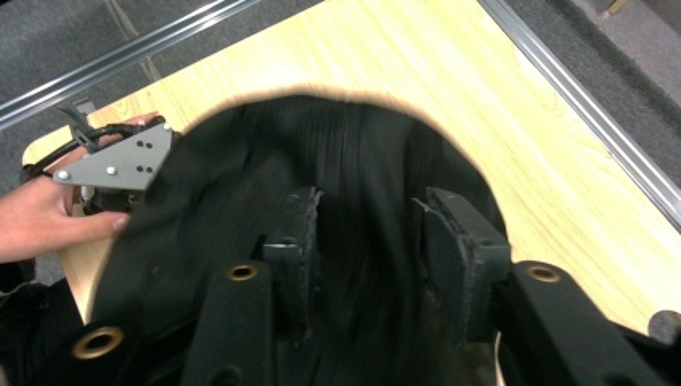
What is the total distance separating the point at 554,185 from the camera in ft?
1.314

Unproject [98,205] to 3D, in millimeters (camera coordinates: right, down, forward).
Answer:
(-201, 10, 289)

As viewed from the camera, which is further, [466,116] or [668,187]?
[668,187]

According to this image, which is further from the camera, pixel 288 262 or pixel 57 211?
pixel 57 211

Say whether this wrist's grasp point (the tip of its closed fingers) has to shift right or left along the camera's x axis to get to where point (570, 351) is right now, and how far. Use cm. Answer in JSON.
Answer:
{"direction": "right", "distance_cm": 2.5}

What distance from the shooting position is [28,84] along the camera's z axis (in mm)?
1087

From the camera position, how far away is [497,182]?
40.2 centimetres

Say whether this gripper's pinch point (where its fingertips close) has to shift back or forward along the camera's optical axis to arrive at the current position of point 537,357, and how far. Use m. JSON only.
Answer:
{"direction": "back", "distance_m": 0.057}

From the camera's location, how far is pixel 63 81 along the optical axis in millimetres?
1092

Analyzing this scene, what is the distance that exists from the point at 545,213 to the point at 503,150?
0.278 ft

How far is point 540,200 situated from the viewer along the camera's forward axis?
1.300 ft

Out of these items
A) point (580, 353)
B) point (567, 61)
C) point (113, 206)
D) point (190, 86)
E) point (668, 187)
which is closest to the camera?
point (580, 353)

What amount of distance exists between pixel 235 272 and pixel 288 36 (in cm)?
43.9

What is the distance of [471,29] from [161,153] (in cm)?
40.4

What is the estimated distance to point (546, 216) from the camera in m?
0.391

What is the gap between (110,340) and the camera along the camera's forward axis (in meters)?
0.060

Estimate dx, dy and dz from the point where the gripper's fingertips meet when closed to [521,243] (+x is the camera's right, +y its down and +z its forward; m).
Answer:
(0.191, 0.050, 0.272)

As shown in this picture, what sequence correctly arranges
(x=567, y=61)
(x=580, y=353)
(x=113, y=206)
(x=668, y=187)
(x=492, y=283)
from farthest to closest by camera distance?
(x=567, y=61) → (x=668, y=187) → (x=113, y=206) → (x=492, y=283) → (x=580, y=353)

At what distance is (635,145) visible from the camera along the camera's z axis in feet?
3.349

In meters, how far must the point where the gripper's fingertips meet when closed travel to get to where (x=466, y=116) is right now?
0.358

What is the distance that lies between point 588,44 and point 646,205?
3.430 feet

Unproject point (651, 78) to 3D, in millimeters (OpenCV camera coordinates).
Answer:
(1015, -373, 1132)

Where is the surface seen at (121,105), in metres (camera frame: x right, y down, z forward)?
(-0.265, -0.106, 0.421)

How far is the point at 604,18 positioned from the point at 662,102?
343 millimetres

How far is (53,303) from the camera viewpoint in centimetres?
46.7

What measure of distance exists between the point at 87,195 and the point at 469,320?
0.308 meters

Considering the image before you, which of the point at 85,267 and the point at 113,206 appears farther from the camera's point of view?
the point at 85,267
